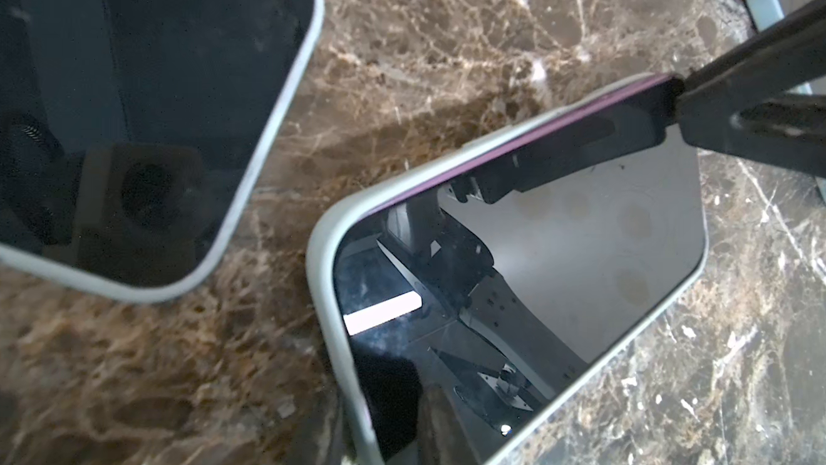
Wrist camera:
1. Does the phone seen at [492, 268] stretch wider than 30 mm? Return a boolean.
true
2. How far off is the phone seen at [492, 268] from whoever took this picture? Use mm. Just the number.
108
